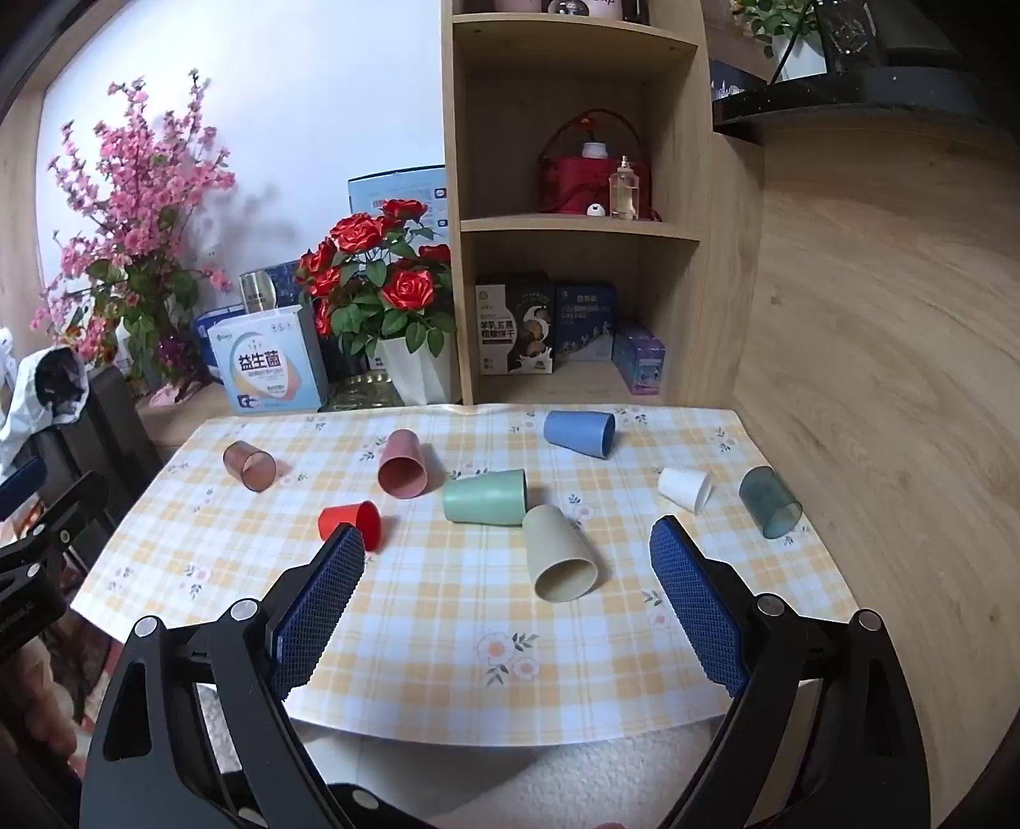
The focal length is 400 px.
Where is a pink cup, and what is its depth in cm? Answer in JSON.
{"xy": [401, 464], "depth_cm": 58.2}
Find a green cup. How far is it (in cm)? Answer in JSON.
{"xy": [494, 499], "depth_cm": 47.7}
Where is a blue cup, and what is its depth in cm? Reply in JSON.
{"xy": [586, 433], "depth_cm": 59.7}
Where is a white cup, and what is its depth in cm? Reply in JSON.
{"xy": [688, 488], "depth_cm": 48.6}
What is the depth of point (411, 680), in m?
0.326
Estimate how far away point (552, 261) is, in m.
0.920
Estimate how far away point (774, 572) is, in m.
0.399
